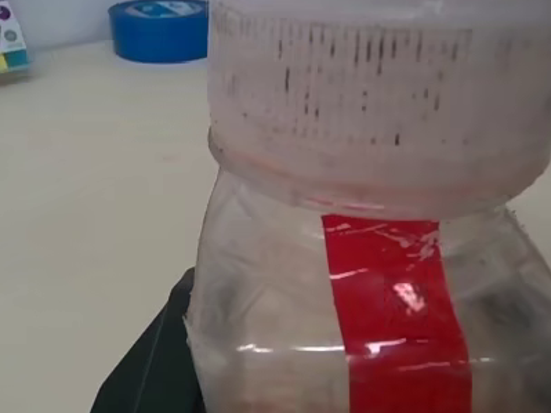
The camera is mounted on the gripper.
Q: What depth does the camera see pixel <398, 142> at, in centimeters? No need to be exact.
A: 6 cm
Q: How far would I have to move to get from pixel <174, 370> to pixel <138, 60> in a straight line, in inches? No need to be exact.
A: 22 in
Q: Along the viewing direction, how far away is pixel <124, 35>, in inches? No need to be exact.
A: 23 in
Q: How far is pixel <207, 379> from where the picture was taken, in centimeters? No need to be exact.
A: 6 cm
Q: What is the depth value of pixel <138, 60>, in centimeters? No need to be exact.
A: 59 cm
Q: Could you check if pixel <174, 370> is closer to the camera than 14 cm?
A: yes
